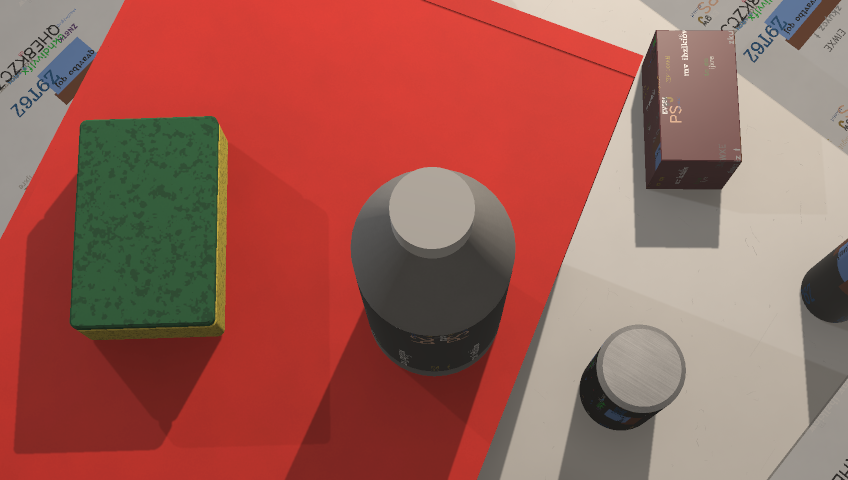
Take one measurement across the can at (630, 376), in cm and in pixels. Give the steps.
Physical span ≈ 6.3 cm
Edges: (601, 347), (662, 409)
Apparent span = √((662 − 601)² + (409 − 347)²) = 87 px
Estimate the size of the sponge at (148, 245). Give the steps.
Physical span ≈ 10.5 cm
Edges: (147, 338), (150, 118)
Apparent span = √((150 − 147)² + (338 − 118)²) = 220 px
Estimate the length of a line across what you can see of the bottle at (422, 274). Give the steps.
Physical span ≈ 6.3 cm
Edges: (360, 292), (515, 248)
Apparent span = √((515 − 360)² + (292 − 248)²) = 161 px
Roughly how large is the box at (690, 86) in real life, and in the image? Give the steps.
Physical span ≈ 13.4 cm
Edges: (688, 30), (694, 188)
Apparent span = √((694 − 688)² + (188 − 30)²) = 158 px
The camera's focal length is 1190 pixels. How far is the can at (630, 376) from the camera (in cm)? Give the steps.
Depth = focal length × physical span / apparent span = 1190 × 6.3 / 87 = 86.2 cm
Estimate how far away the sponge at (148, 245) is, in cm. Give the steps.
Depth = focal length × physical span / apparent span = 1190 × 10.5 / 220 = 56.8 cm
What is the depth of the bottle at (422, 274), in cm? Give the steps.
Depth = focal length × physical span / apparent span = 1190 × 6.3 / 161 = 46.6 cm
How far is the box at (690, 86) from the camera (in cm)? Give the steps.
Depth = focal length × physical span / apparent span = 1190 × 13.4 / 158 = 100.9 cm
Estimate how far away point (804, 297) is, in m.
1.004
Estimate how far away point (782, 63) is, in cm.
178.4
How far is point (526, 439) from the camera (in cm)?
98.7
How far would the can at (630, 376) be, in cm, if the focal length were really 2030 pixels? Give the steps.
Depth = focal length × physical span / apparent span = 2030 × 6.3 / 87 = 147.0 cm
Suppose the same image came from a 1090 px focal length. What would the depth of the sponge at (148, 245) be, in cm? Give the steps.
Depth = focal length × physical span / apparent span = 1090 × 10.5 / 220 = 52.0 cm
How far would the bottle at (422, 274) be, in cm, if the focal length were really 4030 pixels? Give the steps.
Depth = focal length × physical span / apparent span = 4030 × 6.3 / 161 = 157.7 cm
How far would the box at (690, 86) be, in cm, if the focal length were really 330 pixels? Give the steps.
Depth = focal length × physical span / apparent span = 330 × 13.4 / 158 = 28.0 cm
